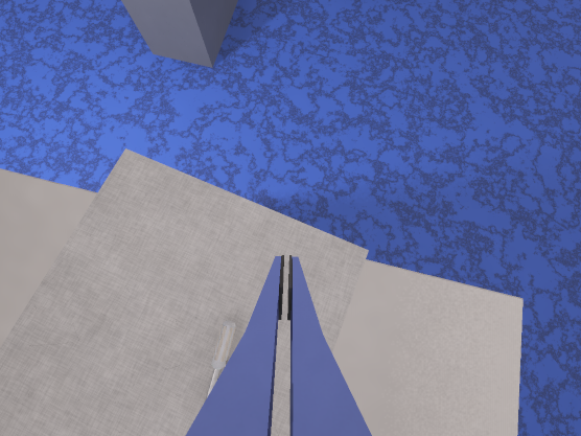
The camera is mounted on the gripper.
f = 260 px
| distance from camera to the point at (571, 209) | 108 centimetres. |
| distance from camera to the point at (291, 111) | 116 centimetres. |
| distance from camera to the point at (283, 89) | 119 centimetres. |
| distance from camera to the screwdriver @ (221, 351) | 31 centimetres. |
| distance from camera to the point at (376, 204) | 107 centimetres. |
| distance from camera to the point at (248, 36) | 125 centimetres. |
